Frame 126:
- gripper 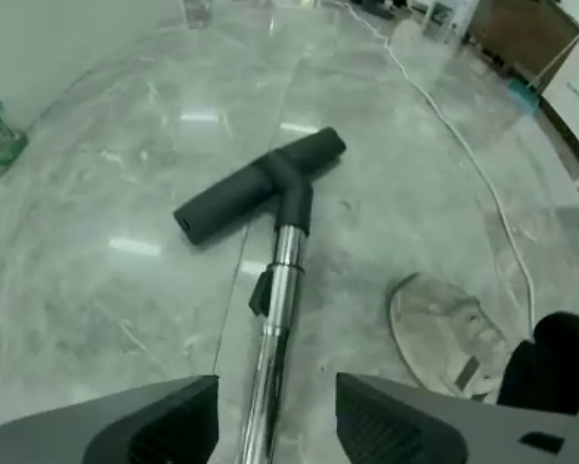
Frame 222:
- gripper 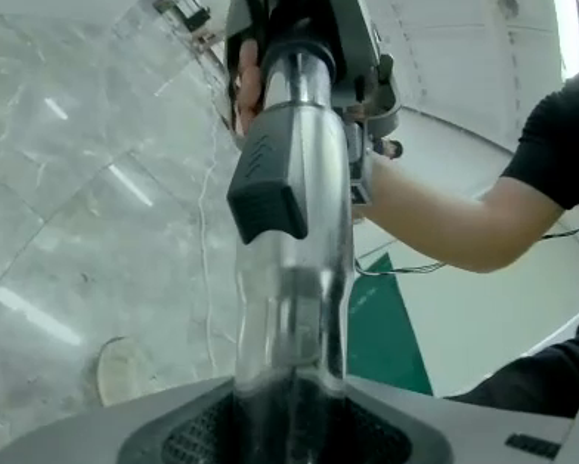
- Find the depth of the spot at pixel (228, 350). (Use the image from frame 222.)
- About 60.7 cm.
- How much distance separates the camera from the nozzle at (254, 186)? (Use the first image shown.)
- About 26.6 cm.
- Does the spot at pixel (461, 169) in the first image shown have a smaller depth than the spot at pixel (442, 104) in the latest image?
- Yes.
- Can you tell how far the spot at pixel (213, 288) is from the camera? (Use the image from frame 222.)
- About 71.5 cm.
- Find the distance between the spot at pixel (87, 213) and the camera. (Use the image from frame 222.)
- About 41.2 cm.
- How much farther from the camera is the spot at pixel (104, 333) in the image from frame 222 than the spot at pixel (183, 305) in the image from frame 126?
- 9.2 cm.
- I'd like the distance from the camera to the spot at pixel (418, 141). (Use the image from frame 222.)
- About 305.1 cm.
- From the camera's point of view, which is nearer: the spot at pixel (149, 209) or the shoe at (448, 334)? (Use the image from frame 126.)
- The shoe at (448, 334).
